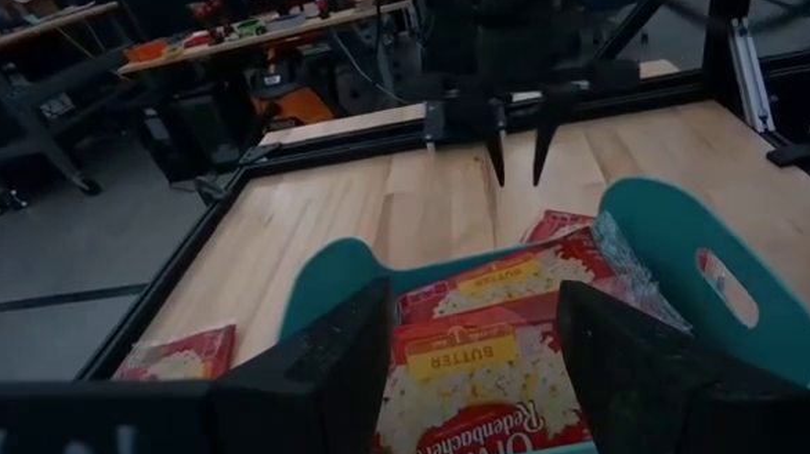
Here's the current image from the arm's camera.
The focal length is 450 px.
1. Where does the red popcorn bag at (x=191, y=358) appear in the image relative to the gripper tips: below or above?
The red popcorn bag at (x=191, y=358) appears below the gripper tips in the image.
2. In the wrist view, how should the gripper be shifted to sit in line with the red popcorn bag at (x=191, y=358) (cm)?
Approximately 24.4 centimetres to the left and 20.5 centimetres down.
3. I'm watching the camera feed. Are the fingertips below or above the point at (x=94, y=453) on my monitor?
The fingertips appear above the point at (x=94, y=453) in the picture.
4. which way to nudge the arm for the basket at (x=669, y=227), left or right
Right, I think.
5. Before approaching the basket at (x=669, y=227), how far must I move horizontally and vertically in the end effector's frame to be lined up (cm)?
To line the gripper up with the basket at (x=669, y=227) in its own frame, it should move 14.7 centimetres to the right and 5.2 centimetres down.
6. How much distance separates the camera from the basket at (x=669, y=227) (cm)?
30.7 centimetres or so.
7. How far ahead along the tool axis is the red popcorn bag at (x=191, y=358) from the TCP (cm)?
Around 25.0 centimetres to go.
